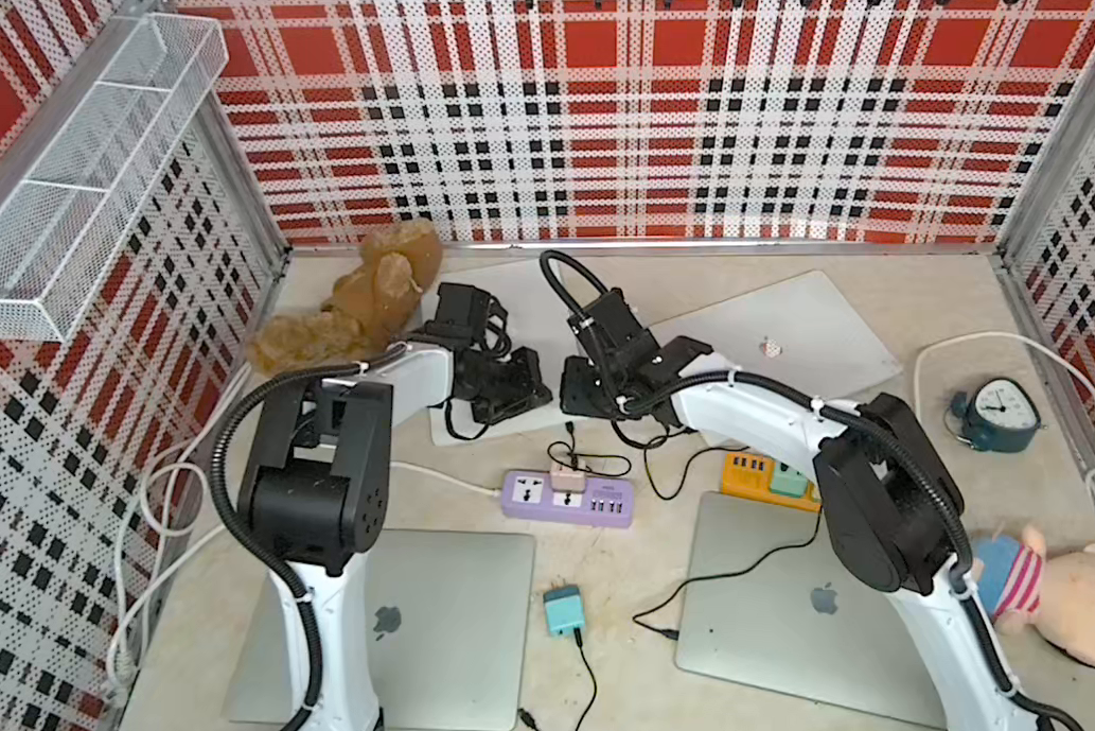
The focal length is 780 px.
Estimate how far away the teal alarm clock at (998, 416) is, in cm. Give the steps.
Physical span ~ 9.9 cm
Endpoints: (964, 435), (1031, 396)
Span in the image = sqrt((1031 - 964)**2 + (435 - 396)**2) = 78 px
Distance from the camera = focal length * physical span / span in the image = 780 * 9.9 / 78 = 99.0 cm
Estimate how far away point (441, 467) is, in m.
0.990
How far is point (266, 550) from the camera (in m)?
0.561
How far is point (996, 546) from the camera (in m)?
0.847
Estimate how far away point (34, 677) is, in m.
0.759
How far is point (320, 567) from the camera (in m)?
0.578
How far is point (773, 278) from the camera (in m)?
1.187
